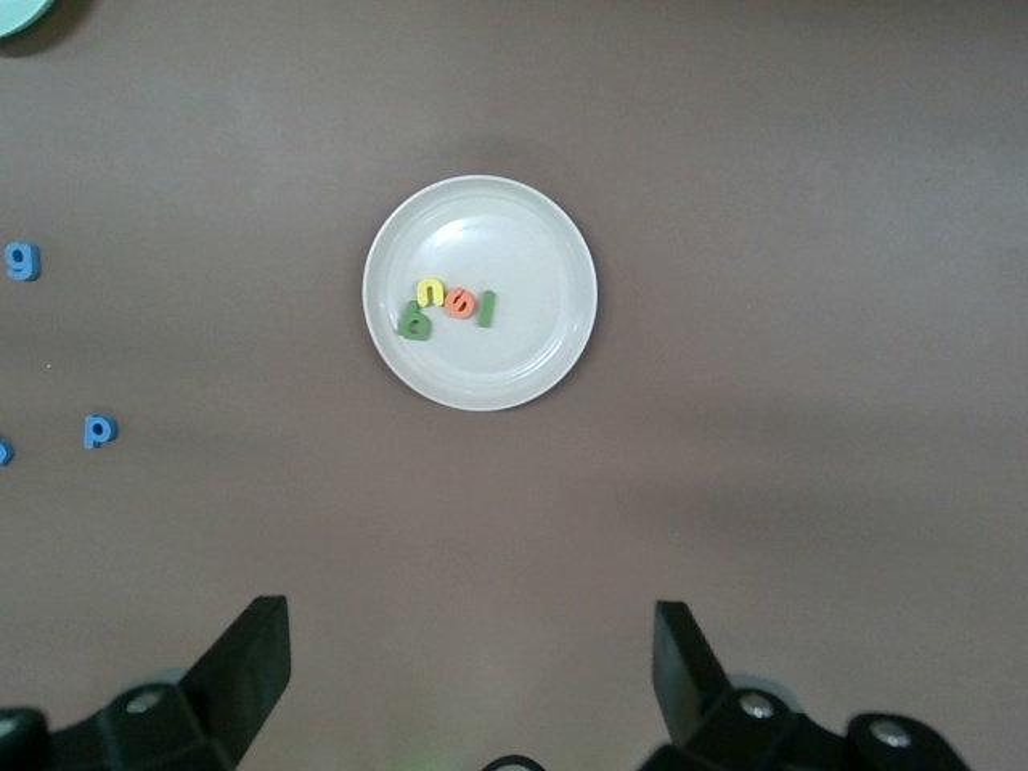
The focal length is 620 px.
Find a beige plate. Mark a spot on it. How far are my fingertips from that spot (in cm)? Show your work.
Where the fingertips would meet: at (477, 614), depth ≈ 16.4 cm
Beige plate: at (546, 241), depth ≈ 53.3 cm
Ahead = object depth − fingertip depth = 53.3 − 16.4 = 36.9 cm
Right of the fingertips ≈ 3.5 cm
Down from the fingertips ≈ -18.5 cm
Distance = √(ahead² + right² + down²) = √(36.9² + 3.5² + (-18.5)²) = 41.4 cm
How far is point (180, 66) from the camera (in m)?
0.519
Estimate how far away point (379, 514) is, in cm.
59.9
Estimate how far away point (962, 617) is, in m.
0.595
